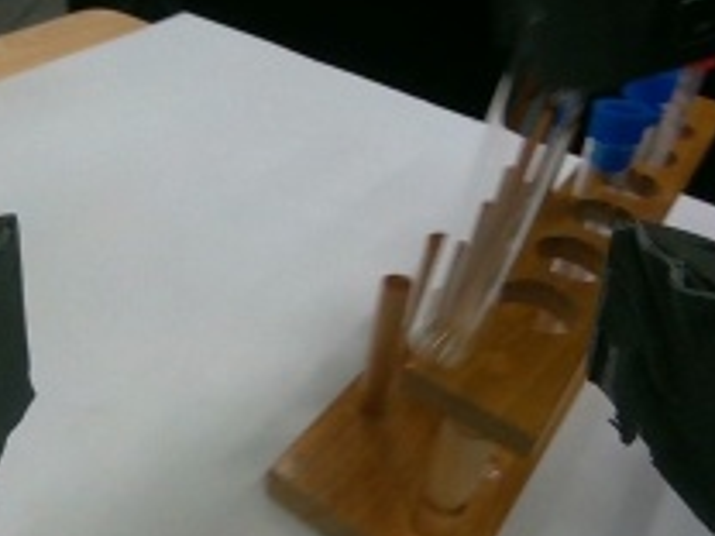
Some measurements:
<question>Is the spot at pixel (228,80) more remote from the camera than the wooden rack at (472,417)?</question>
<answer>Yes</answer>
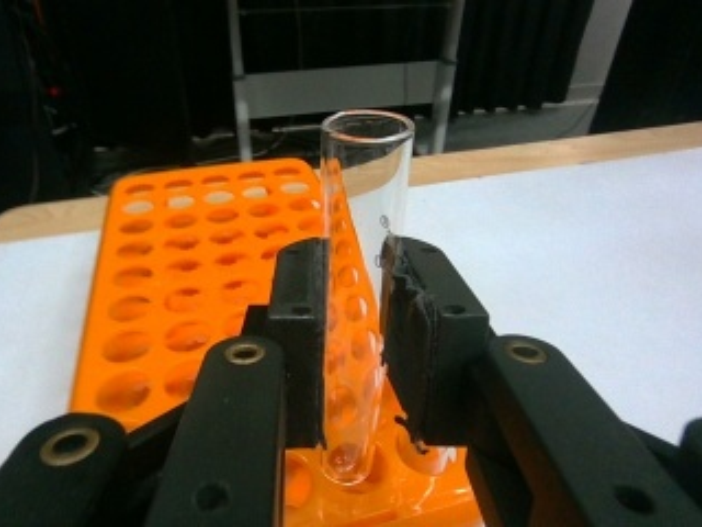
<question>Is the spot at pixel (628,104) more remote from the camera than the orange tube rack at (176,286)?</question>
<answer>Yes</answer>
